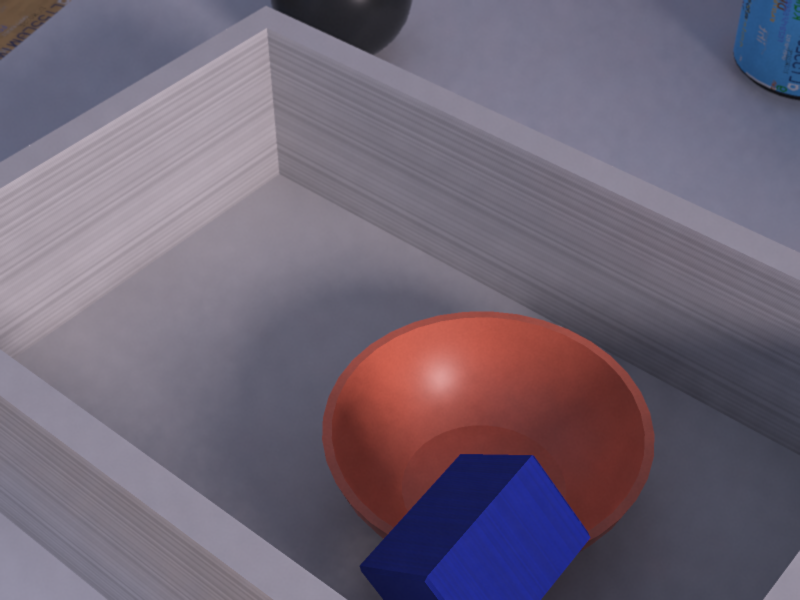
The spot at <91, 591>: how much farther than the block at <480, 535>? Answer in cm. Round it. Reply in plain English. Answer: Around 8 centimeters deeper.
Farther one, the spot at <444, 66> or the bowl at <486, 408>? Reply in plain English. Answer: That would be the spot at <444, 66>.
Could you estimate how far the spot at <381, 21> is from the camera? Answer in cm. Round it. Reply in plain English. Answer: The depth is 60 centimeters.
